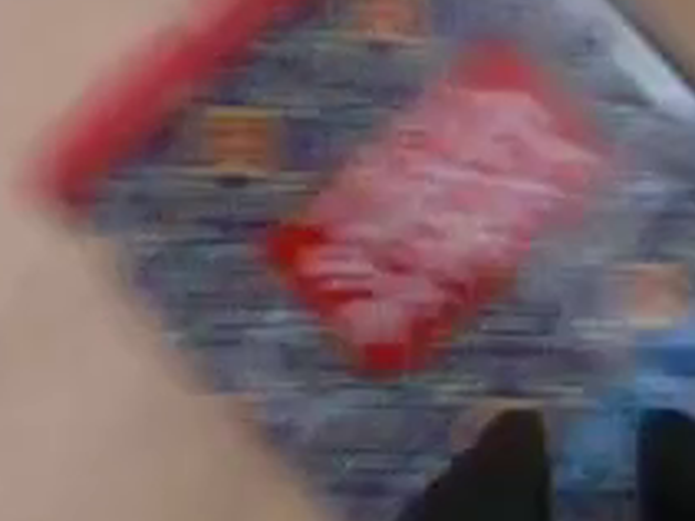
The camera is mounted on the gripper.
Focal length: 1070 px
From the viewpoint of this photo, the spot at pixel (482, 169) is 120 mm away.
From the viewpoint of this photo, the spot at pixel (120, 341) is 163 mm away.
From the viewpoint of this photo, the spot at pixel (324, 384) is 122 mm away.
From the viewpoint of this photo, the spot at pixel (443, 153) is 121 mm away.
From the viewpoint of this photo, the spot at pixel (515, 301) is 119 mm away.
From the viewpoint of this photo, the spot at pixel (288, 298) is 122 mm away.
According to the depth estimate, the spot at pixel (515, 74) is 121 mm from the camera.
